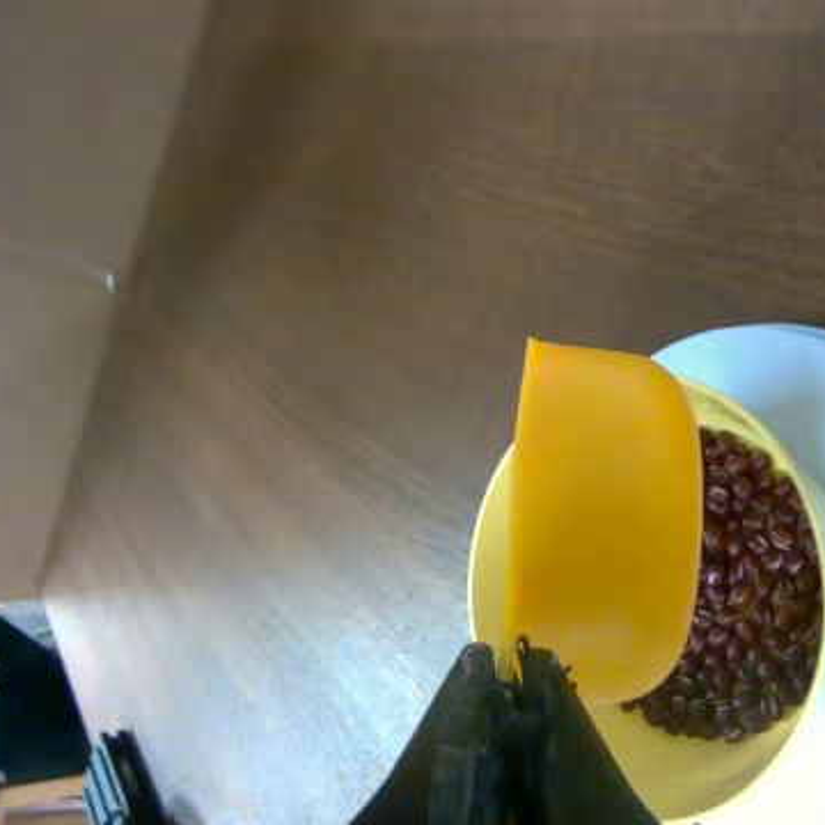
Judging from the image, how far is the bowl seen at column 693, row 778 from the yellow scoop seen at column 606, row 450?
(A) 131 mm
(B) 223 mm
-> (A)
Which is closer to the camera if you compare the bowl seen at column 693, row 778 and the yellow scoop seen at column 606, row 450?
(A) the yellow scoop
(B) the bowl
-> (A)
